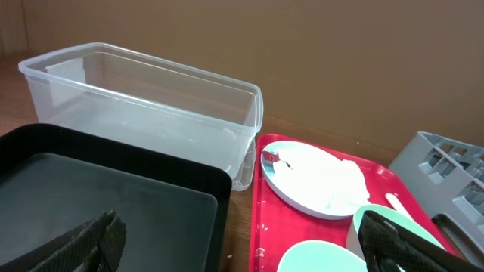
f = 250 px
**Looking at this frame, how far are the fingertips from the black tray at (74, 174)? Roughly is fine.**
about 30 cm

